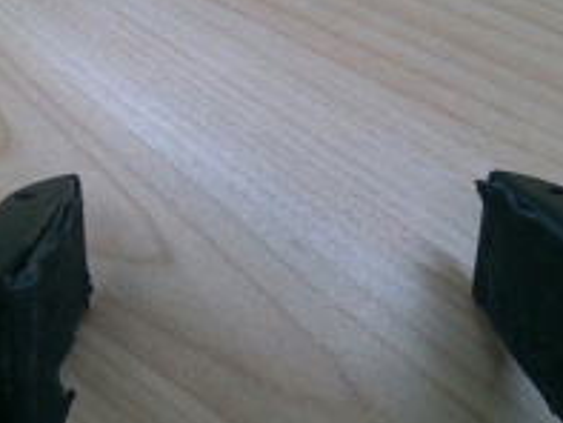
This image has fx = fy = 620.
### What distance is there between the spot at pixel <438, 135> and the spot at pixel <132, 204> (inches)? Leave out the unit.
2.4

### What's the camera depth reading for the spot at pixel <470, 12> (inches)? Leave out the unit.
5.6

### Find the distance between the spot at pixel <152, 92> and the camera. Give it in inches. Leave out the unit.
4.9

### Find the depth of the spot at pixel <438, 135>. Give it in inches. Leave out the unit.
4.9

### Where along the depth axis is the spot at pixel <432, 78>, counting from the camera (inches)? Leave out the unit.
5.2

### i need the depth for the spot at pixel <230, 101>
Give it in inches. Leave out the unit.
4.9

### How far from the camera would you say the spot at pixel <130, 192> is (inches)? Leave out the unit.
4.5

